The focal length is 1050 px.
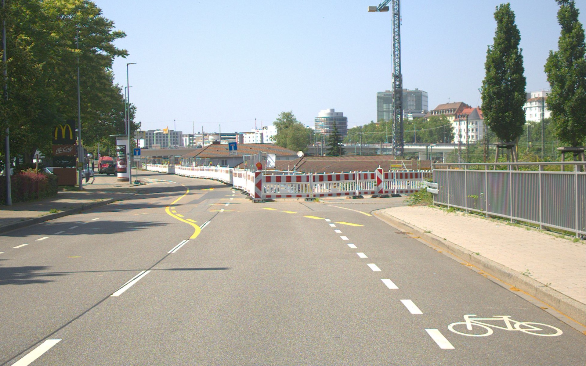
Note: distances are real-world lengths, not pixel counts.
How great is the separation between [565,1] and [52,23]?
1465 inches

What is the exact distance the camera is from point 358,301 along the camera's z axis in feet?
38.4

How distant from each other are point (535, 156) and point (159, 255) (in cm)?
2210

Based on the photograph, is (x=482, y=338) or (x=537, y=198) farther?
(x=537, y=198)

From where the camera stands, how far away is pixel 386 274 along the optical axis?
569 inches

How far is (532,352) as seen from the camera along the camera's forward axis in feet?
28.0

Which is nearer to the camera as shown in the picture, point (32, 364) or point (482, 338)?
point (32, 364)

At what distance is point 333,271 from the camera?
14.8m

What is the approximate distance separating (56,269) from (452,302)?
679 centimetres

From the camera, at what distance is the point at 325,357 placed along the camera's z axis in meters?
8.36

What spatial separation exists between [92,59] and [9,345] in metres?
60.1

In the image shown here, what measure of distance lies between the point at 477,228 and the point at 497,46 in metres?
12.3

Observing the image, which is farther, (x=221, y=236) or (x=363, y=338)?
(x=221, y=236)

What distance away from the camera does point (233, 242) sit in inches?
802

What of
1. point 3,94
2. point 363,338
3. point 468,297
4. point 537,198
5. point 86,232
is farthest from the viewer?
point 3,94

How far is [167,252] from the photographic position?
60.1 feet

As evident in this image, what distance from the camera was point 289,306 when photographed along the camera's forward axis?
11.3 metres

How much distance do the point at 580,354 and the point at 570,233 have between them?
1178 centimetres

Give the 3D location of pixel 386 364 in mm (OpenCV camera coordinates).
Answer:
(731, 1412, 8007)

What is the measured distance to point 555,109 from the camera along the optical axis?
25067 millimetres

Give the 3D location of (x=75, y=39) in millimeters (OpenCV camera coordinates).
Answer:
(-13906, -8991, 67473)

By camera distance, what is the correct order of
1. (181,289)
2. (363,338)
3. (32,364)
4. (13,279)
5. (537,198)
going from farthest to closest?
(537,198) → (13,279) → (181,289) → (363,338) → (32,364)

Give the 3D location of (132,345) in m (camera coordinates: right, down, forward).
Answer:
(-1.35, 1.40, 8.88)
